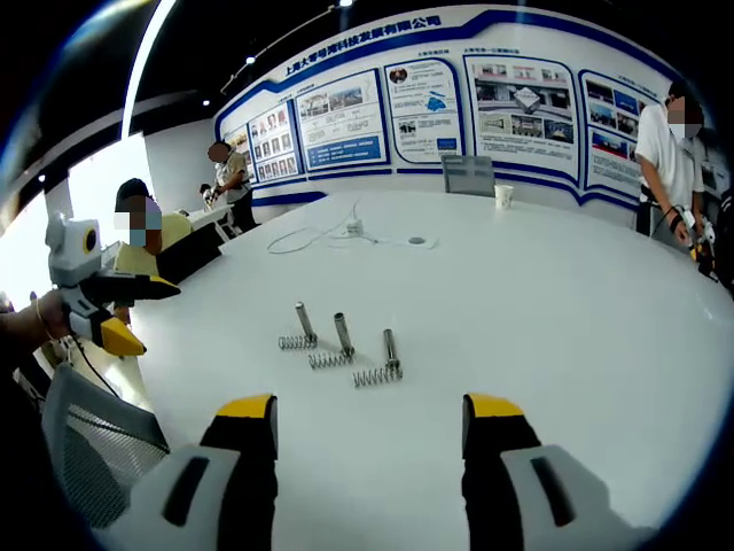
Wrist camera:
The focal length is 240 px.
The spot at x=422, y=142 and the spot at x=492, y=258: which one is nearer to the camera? The closer one is the spot at x=492, y=258.
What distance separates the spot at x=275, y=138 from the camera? It's 271 cm away.
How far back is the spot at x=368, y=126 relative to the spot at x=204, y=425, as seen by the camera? 188 cm more distance.
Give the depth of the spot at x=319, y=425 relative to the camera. 20 cm or so.
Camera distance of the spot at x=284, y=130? Looks like 257 cm.
